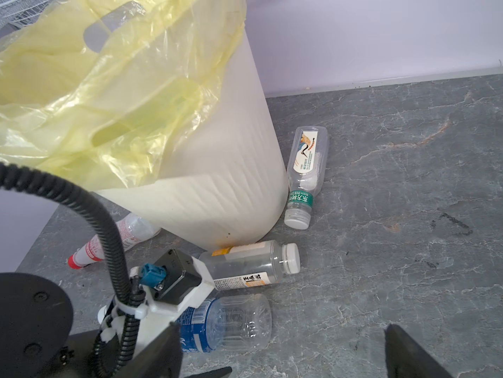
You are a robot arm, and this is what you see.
Query: How far would the fingers have to move in a straight line to touch the bin @ 233,176?
1: 16.6 in 2: 8.0 in
Result: 2
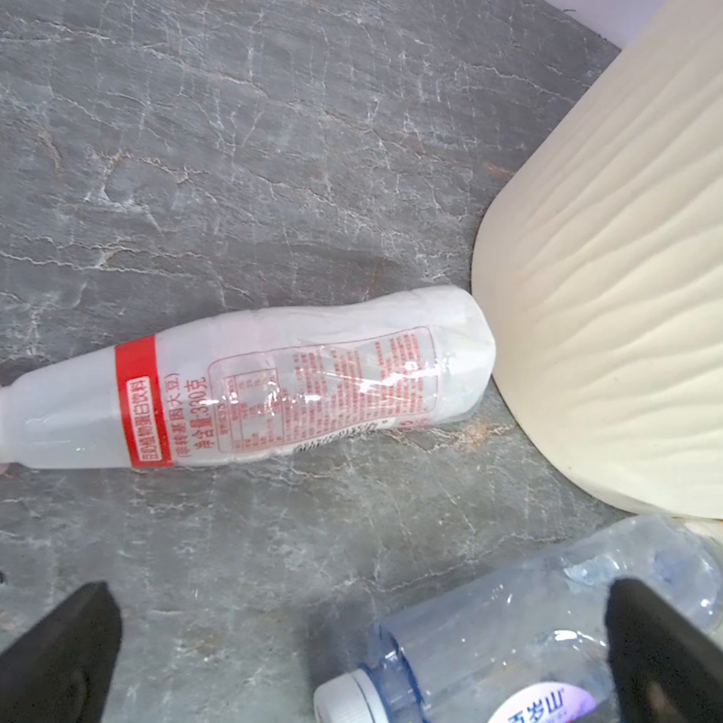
Query: How far would the fingers have to move in a straight line to touch the white red-capped bottle @ 232,386?
1: 5.4 in 2: 3.7 in
Result: 2
